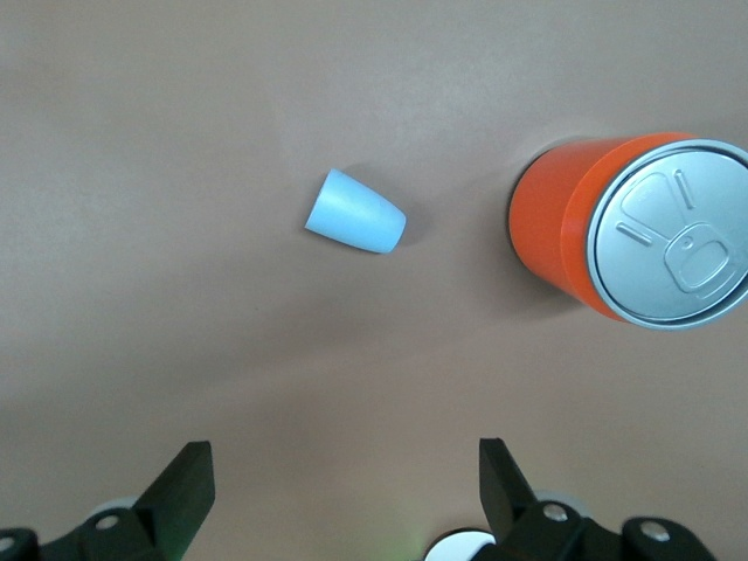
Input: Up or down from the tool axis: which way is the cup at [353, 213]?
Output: Shift up.
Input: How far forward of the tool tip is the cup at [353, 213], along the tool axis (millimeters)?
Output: Something like 363 mm.
